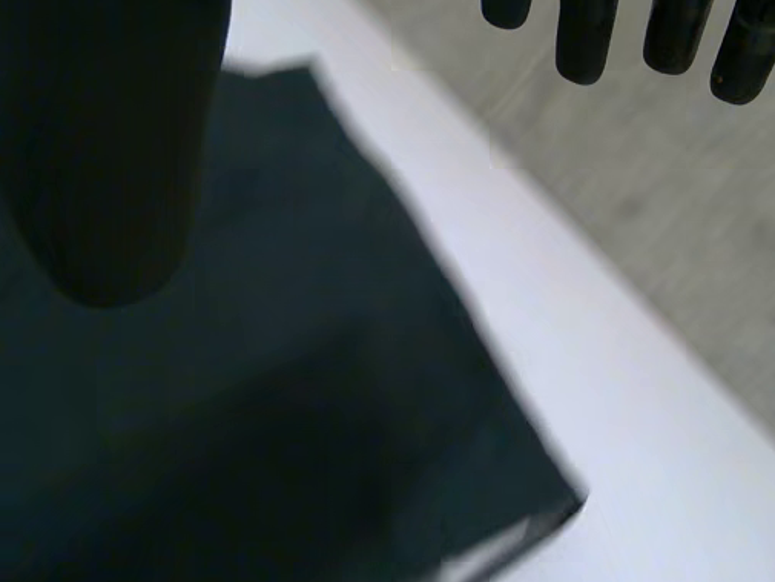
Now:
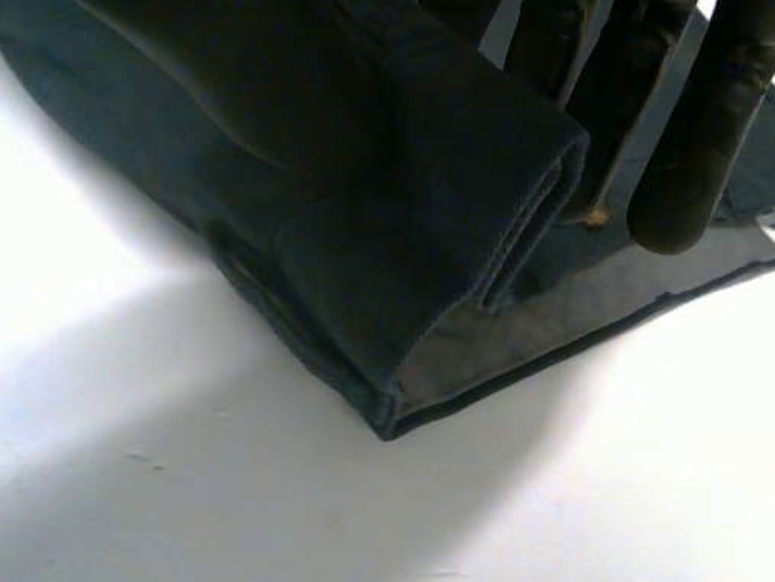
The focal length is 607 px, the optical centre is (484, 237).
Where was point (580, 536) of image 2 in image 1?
out of view
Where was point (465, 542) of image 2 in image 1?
out of view
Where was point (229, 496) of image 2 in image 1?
out of view
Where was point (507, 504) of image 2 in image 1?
out of view
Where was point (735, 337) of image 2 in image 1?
out of view
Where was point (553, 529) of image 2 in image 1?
out of view
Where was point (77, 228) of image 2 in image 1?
out of view
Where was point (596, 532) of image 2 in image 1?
out of view
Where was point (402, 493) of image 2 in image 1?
out of view
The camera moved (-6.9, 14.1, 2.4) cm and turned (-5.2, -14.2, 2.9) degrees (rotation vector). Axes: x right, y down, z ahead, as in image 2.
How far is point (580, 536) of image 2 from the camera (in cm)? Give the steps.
Same point in image 1: out of view, so can't triangulate
Depth by eye ≈ 18.5 cm
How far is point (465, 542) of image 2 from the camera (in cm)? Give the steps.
Same point in image 1: out of view, so can't triangulate
Depth by eye ≈ 17.2 cm
